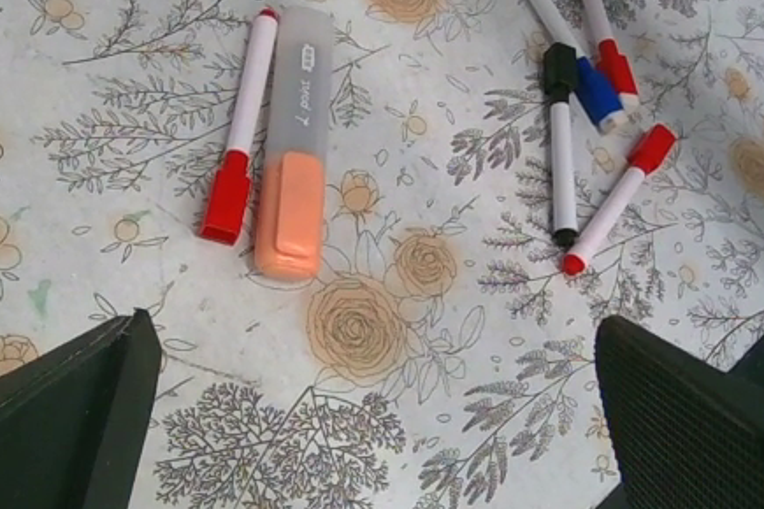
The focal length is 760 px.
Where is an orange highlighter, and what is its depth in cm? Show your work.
Pixel: (288, 216)
Endpoints: (265, 141), (324, 146)
Apparent size = sqrt((324 - 265)^2 + (146 - 141)^2) = 59 px
Real size ≈ 2.2 cm
Distance = focal length * real size / apparent size = 760 * 2.2 / 59 = 28.3 cm
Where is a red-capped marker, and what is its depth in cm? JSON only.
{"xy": [655, 143], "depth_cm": 37.0}
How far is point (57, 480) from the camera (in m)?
0.103
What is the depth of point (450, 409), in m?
0.282
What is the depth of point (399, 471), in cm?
26.5
